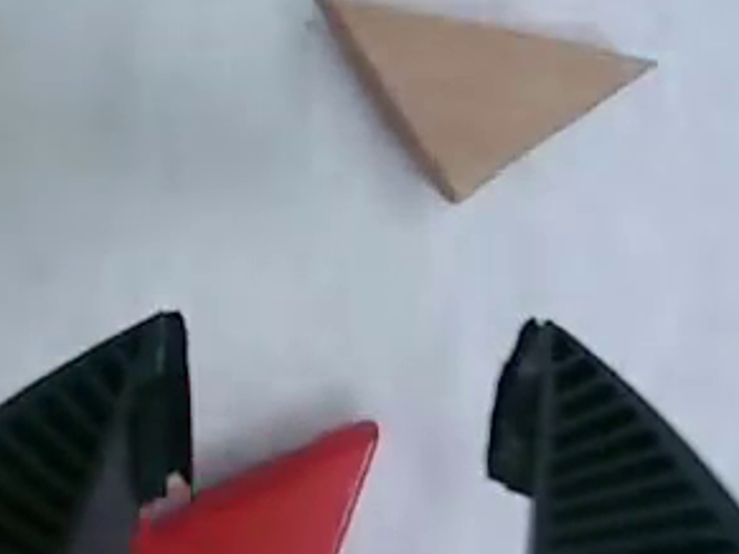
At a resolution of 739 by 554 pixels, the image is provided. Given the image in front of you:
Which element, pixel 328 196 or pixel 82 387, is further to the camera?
pixel 328 196

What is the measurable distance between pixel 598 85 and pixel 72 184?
7.3 centimetres

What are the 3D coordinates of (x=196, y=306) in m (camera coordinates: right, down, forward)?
(-0.024, 0.004, 0.162)

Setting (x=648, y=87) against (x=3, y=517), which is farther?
(x=648, y=87)

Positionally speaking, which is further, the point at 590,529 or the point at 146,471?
the point at 146,471

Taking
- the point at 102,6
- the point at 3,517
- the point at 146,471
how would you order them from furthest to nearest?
1. the point at 102,6
2. the point at 146,471
3. the point at 3,517

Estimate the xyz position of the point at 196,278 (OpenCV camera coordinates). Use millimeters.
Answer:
(-24, 0, 161)

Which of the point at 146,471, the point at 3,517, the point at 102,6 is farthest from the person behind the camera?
the point at 102,6

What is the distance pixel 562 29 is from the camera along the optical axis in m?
0.160

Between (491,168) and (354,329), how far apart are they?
30 millimetres

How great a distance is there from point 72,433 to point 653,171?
95 millimetres

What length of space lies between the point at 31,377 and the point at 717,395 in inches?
3.88

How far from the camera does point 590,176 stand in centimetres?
16.5

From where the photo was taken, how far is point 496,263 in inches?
6.53

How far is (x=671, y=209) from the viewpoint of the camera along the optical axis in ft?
0.549

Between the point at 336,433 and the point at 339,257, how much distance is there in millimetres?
24

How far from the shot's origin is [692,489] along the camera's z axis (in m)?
0.104

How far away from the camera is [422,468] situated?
17.1 cm

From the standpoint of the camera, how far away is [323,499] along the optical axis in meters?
0.160

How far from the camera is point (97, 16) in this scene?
15.3 cm

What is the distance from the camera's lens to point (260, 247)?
16.1 cm

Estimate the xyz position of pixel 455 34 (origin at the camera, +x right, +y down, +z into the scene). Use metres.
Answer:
(0.012, -0.032, 0.151)
